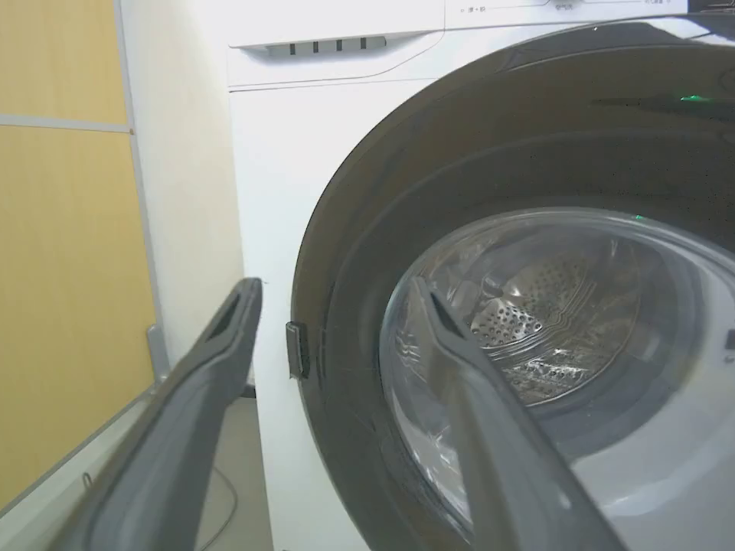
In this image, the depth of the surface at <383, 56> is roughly 0.331 meters.
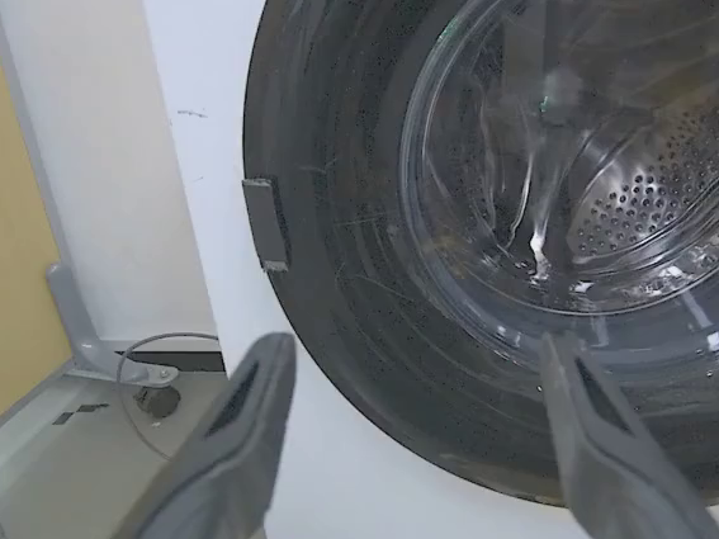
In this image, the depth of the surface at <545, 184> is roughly 0.446 meters.
